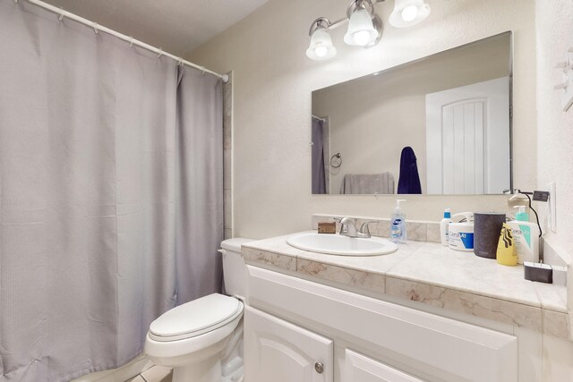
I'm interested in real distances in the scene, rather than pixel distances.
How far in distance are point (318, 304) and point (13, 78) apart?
5.25 ft

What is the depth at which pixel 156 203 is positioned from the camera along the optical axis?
1.58 m

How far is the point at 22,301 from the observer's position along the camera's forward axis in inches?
44.7

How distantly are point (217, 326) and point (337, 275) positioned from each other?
30.7 inches

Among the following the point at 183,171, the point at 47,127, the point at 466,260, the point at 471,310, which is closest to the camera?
the point at 471,310

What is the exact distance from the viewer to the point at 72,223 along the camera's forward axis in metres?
1.27

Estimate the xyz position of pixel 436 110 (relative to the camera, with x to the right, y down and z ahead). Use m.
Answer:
(0.67, -0.36, 1.13)

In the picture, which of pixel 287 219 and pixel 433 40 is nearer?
pixel 433 40

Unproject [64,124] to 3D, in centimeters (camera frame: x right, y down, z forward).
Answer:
(-110, -33, 126)

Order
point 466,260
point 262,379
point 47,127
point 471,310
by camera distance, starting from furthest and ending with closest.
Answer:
point 47,127 → point 262,379 → point 466,260 → point 471,310

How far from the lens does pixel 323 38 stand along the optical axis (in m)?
1.32

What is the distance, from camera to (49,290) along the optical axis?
1.20 m

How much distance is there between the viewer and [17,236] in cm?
112

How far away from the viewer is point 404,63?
1185mm

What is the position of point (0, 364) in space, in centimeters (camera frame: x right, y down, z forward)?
(-123, 75, 109)

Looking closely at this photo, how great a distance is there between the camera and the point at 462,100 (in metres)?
1.07

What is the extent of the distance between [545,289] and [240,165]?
5.54ft

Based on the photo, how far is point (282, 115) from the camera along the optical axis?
1647 millimetres

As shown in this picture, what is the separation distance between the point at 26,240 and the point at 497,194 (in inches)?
79.1

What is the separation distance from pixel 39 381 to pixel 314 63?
6.95 ft

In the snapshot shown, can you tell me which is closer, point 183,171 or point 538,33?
point 538,33

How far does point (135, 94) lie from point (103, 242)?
87 cm
